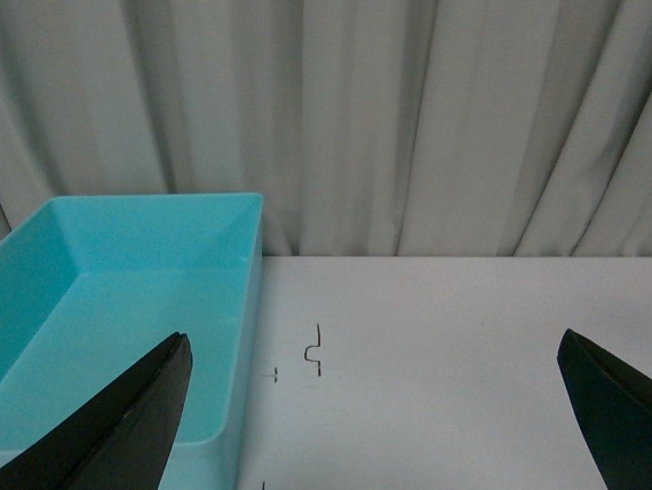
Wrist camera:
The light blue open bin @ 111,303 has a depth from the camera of 50.2 cm.
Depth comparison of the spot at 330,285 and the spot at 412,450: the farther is the spot at 330,285.
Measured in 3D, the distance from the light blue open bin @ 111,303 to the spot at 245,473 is 25.9 cm.
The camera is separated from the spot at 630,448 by 8.1 cm.
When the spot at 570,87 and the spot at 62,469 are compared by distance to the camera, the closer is the spot at 62,469.
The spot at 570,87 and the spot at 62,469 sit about 54.5 cm from each other.
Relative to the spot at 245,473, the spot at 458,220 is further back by 21.5 cm.
